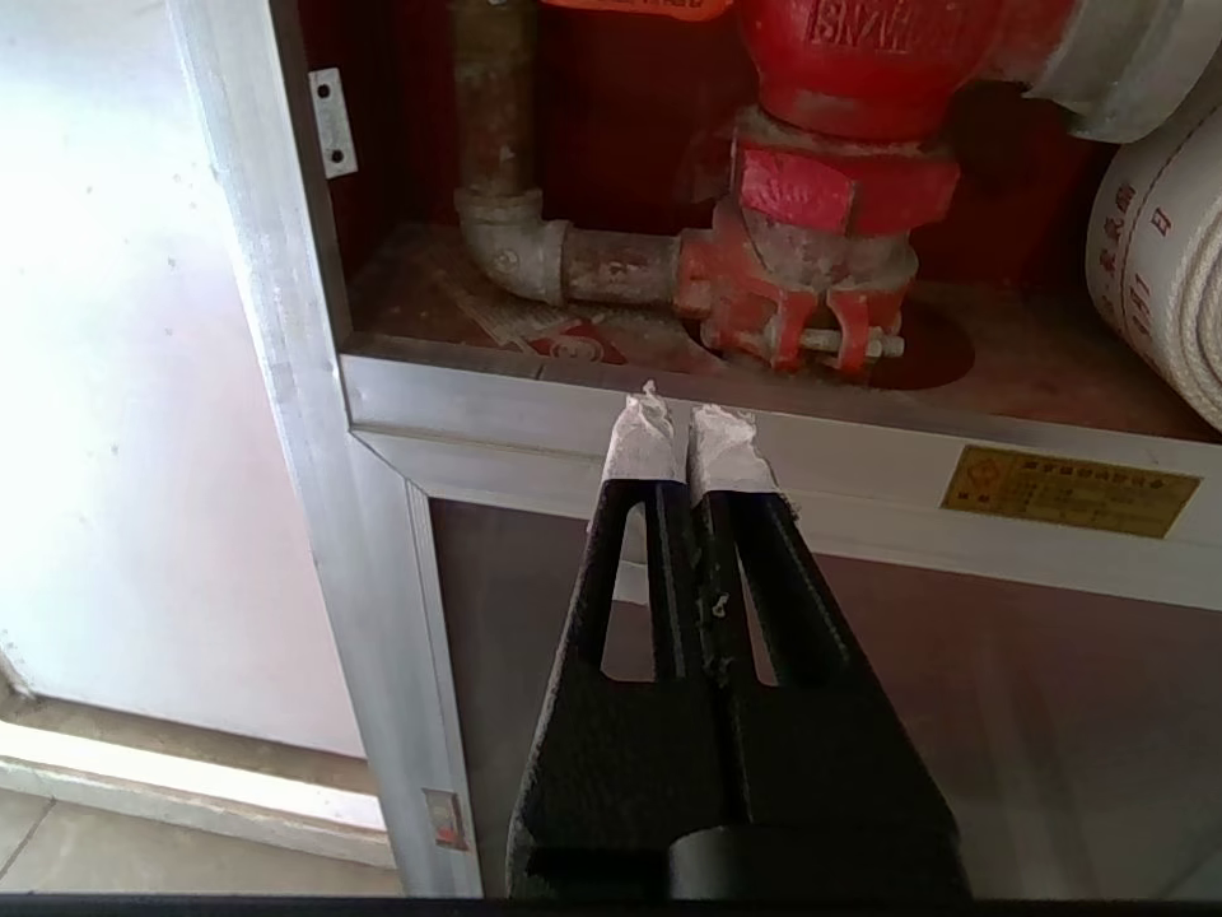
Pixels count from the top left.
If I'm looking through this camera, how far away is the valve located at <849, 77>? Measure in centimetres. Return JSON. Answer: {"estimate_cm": 29.0}
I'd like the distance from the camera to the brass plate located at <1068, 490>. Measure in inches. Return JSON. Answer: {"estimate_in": 13.0}
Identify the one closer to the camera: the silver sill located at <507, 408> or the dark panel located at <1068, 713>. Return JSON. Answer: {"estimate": "silver sill"}
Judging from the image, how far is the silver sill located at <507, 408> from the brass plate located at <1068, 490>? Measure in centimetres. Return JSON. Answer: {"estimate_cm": 23.3}
